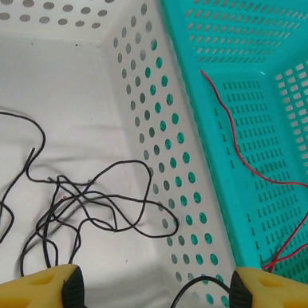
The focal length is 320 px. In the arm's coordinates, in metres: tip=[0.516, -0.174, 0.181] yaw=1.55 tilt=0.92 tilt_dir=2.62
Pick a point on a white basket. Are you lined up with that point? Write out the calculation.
White basket: at (136, 77)
Spot straight below the gripper: (37, 274)
Error right in the picture ≈ 0.052 m
Error up in the picture ≈ 0.155 m
Picture right, in the arm's axes = (cos(yaw), sin(yaw)) = (cos(1.55), sin(1.55)) = (0.021, 1.000)
Picture up, in the arm's axes = (-sin(yaw), cos(yaw)) = (-1.000, 0.021)
Move = error right · picture right + error up · picture up = 0.052 · (0.021, 1.000) + 0.155 · (-1.000, 0.021) = (-0.154, 0.055) m
Target = tip + move = (0.516, -0.174) + (-0.154, 0.055) = (0.362, -0.119) m
Length of the move = √((-0.154)² + 0.055²) = 0.164 m
Lined up (within 0.02 m)? 0.164 ≥ 0.02, so no
